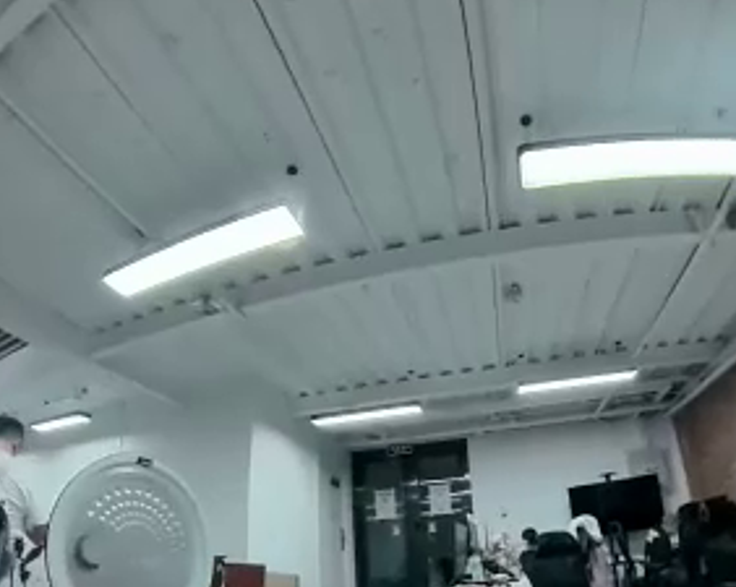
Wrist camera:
The spot at pixel (272, 270) — depth?
[A] 1.24 metres
[B] 2.73 metres
[C] 6.01 metres
=> B
which is deeper the spot at pixel (478, 390) or the spot at pixel (468, 103)
[A] the spot at pixel (468, 103)
[B] the spot at pixel (478, 390)
=> B
What distance separates the spot at pixel (223, 90) from the camera?
[A] 0.70 metres
[B] 1.11 metres
[C] 1.77 metres
[D] 0.44 metres
=> C
Compute the norm of the vector from the spot at pixel (442, 230) to the spot at pixel (223, 90).
[A] 0.92 metres
[B] 0.61 metres
[C] 1.40 metres
=> C
What's the z-distance of the spot at pixel (442, 230) from the camera?
[A] 3.89 metres
[B] 2.47 metres
=> B
Based on this photo, what's the distance between the spot at pixel (468, 103) and the spot at pixel (593, 570)?
[A] 6.88 metres
[B] 3.50 metres
[C] 1.78 metres
=> B
closer to camera: the spot at pixel (593, 570) or the spot at pixel (698, 108)?
[A] the spot at pixel (698, 108)
[B] the spot at pixel (593, 570)
=> A
I'd like to know the distance between the spot at pixel (272, 270) and the spot at pixel (478, 390).
[A] 2.37 metres
[B] 10.55 metres
[C] 5.00 metres
=> A
